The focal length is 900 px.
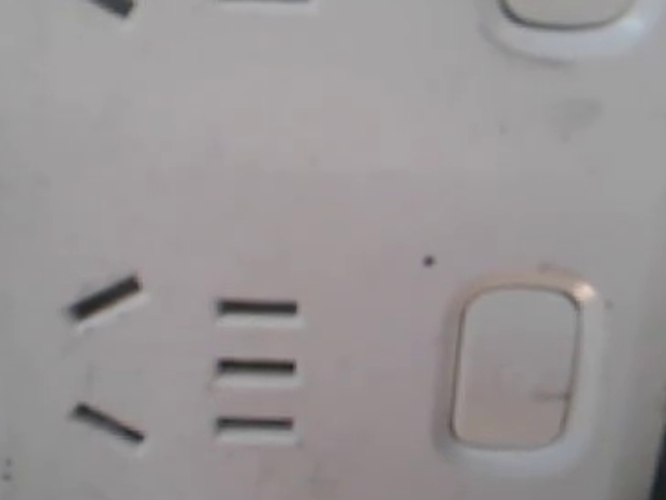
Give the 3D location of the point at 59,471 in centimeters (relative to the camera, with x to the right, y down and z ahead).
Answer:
(-2.5, 2.0, 8.2)

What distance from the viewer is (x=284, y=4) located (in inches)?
2.66

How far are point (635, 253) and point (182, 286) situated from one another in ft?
0.125

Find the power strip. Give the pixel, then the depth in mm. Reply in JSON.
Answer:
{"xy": [348, 182], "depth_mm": 73}

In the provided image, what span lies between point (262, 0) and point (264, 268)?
0.022 m

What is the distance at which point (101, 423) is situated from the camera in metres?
0.081

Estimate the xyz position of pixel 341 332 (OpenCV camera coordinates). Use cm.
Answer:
(0.1, 0.7, 7.8)

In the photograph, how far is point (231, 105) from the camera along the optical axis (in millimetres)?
70

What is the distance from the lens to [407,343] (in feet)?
0.257

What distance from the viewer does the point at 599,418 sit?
82mm

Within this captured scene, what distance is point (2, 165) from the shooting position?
0.234ft

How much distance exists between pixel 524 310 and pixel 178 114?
1.31 inches

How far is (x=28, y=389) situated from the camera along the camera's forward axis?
79 millimetres

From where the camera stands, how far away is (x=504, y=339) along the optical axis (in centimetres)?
7.8

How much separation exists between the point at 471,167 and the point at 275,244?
0.68 inches
